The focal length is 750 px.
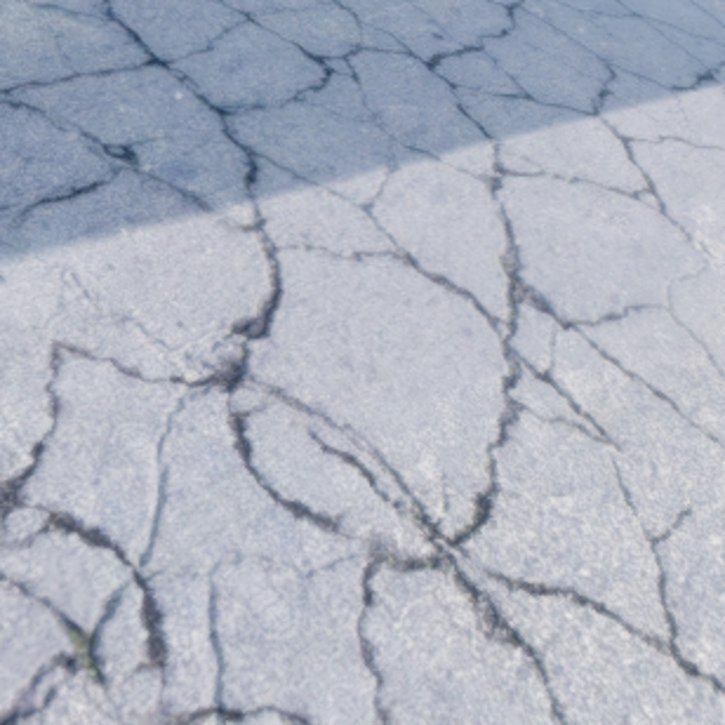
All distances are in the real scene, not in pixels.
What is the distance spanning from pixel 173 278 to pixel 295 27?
60.2 inches

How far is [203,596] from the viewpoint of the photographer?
4.64 feet

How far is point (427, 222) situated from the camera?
2298 millimetres

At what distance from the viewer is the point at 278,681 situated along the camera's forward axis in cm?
136

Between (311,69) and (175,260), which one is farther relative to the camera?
(311,69)

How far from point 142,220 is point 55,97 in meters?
0.58

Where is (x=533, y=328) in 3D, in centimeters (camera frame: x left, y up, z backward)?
(-48, 10, -211)

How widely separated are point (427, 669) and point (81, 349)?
0.98 metres

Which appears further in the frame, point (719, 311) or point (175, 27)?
point (175, 27)

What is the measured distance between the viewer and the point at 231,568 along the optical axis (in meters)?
1.46

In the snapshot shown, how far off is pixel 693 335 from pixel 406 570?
4.22 feet

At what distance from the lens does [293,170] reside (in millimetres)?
2291

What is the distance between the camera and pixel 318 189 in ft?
7.43

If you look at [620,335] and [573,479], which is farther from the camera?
[620,335]

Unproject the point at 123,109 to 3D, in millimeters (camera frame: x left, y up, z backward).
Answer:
(729, 782, -2270)

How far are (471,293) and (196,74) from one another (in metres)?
1.23

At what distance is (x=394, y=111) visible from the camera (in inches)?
105

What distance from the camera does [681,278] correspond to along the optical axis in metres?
2.46

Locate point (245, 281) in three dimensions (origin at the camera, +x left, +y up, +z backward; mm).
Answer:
(298, 218, -1941)

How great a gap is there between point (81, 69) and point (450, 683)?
2.06 meters

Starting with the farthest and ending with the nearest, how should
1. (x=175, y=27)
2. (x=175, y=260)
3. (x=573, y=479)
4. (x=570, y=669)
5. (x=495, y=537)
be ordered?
(x=175, y=27) → (x=175, y=260) → (x=573, y=479) → (x=495, y=537) → (x=570, y=669)

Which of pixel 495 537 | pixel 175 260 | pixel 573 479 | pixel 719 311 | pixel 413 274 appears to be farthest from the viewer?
pixel 719 311

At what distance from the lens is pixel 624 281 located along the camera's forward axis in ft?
7.77
